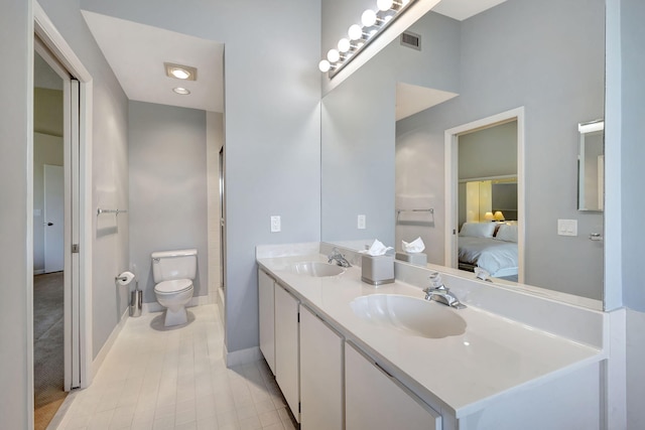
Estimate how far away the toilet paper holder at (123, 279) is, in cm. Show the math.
Opposite edges: (117, 283), (133, 273)
Physical span ≈ 16.5 cm
Span in the image = √((133 - 117)² + (283 - 273)²) = 19 px
Focal length ≈ 280 px
Depth = focal length · physical span / span in the image = 280 · 16.5 / 19 = 243.2 cm
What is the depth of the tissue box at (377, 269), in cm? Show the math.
Opposite edges: (361, 269), (394, 269)
Physical span ≈ 17.0 cm
Span in the image = 394 - 361 = 33 px
Depth = focal length · physical span / span in the image = 280 · 17.0 / 33 = 144.2 cm
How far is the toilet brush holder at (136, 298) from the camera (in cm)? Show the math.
Opposite edges: (136, 281), (135, 317)
Physical span ≈ 38.3 cm
Span in the image = √((136 - 135)² + (317 - 281)²) = 36 px
Depth = focal length · physical span / span in the image = 280 · 38.3 / 36 = 297.9 cm
